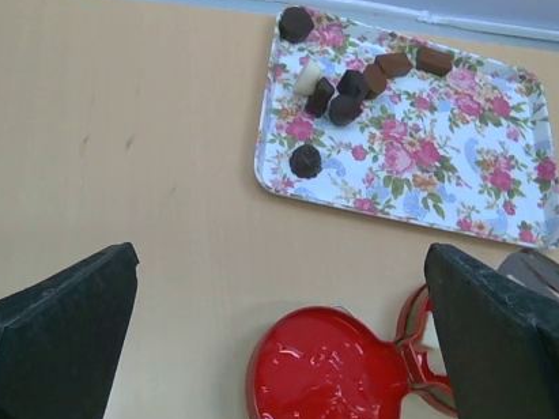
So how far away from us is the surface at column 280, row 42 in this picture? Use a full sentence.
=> The distance between the camera and the surface at column 280, row 42 comes out to 499 mm.
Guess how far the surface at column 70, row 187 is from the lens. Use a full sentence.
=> The z-distance from the camera to the surface at column 70, row 187 is 400 mm.
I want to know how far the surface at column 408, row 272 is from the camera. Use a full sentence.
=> The distance from the camera to the surface at column 408, row 272 is 438 mm.
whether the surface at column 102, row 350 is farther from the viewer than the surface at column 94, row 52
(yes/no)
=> No.
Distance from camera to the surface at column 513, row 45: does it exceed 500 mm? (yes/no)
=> Yes.
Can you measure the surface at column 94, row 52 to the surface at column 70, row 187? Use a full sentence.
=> The surface at column 94, row 52 and the surface at column 70, row 187 are 128 mm apart.
